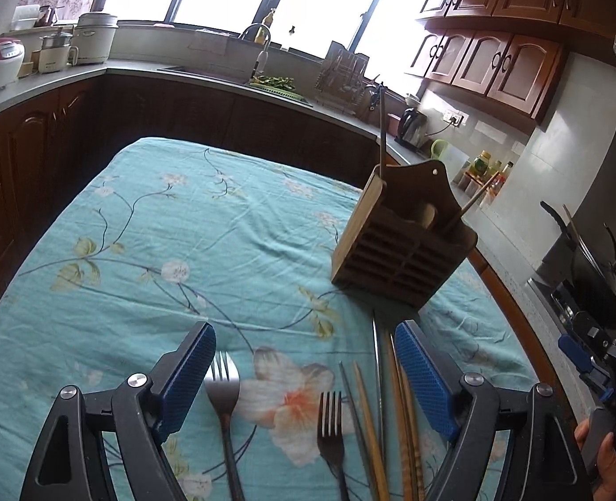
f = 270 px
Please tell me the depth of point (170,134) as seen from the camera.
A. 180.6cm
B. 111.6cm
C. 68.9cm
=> B
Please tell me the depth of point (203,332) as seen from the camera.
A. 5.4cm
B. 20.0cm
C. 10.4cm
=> C
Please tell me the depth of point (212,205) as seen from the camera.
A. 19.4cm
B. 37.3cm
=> B
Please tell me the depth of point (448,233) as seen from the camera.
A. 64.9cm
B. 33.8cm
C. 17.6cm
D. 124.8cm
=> B
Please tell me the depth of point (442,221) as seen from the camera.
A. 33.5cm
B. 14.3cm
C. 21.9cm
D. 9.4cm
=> A
